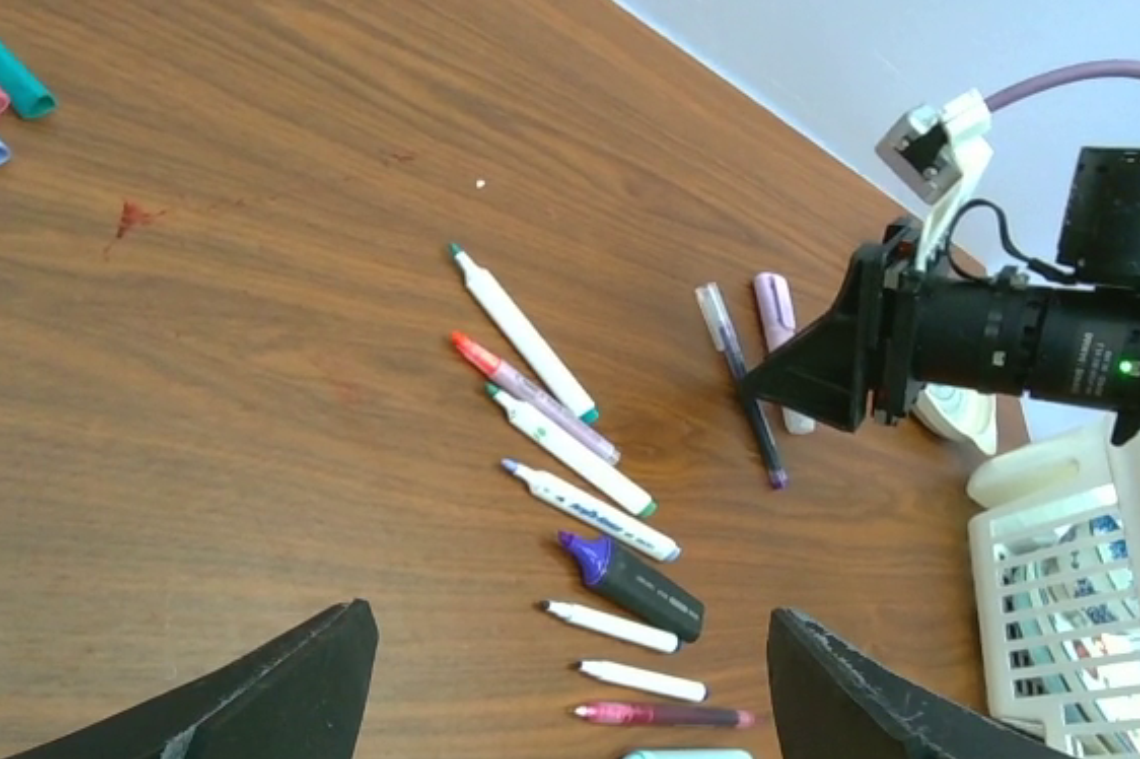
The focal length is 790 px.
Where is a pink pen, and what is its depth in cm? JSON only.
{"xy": [487, 362], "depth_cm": 37.3}
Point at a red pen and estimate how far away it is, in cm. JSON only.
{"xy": [623, 715], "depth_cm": 37.0}
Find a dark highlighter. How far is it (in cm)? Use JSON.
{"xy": [613, 573], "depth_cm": 37.8}
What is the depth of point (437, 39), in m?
0.422
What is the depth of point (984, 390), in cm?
40.5
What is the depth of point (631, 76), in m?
0.539
